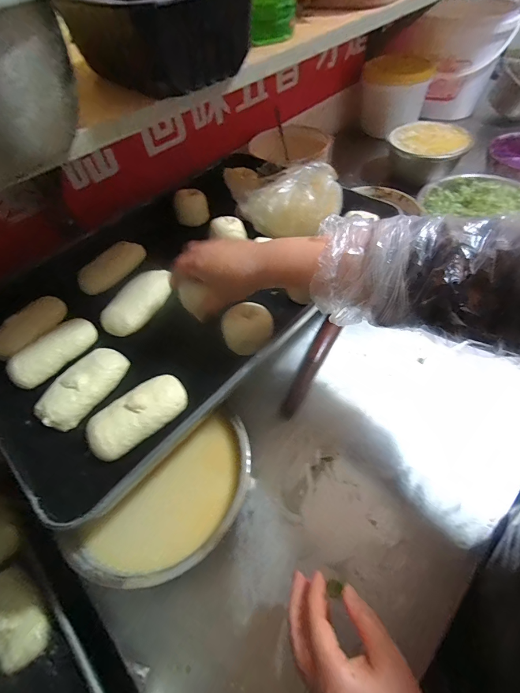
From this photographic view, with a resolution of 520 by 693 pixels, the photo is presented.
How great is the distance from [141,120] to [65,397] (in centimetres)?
30.5

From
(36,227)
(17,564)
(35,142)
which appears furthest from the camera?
(36,227)

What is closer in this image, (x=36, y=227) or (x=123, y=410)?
(x=123, y=410)

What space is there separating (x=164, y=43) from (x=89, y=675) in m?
0.602

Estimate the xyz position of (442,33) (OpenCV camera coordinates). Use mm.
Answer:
(492, -843, 859)

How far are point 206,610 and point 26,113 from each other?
2.477 feet

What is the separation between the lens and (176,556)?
36.0cm

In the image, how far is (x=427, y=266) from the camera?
0.886 ft

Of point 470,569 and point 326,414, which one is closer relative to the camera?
point 470,569

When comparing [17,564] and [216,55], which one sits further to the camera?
[17,564]

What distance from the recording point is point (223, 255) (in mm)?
350

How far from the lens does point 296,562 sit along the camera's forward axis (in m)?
0.390

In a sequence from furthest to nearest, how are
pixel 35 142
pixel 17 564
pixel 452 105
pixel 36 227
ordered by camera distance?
pixel 452 105
pixel 36 227
pixel 17 564
pixel 35 142

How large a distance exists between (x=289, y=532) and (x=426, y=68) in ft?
4.044

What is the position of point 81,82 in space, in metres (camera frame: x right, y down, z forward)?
(-0.196, -0.290, 0.360)

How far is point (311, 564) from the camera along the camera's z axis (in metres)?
0.387

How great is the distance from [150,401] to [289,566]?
0.253 m

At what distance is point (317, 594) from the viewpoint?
0.964ft

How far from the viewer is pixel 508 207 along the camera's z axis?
0.625 metres

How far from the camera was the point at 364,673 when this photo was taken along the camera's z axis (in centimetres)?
24.4

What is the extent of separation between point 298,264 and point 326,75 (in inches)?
34.94

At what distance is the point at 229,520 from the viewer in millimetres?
349

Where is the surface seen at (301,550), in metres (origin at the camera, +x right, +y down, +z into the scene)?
(0.050, 0.246, 0.397)
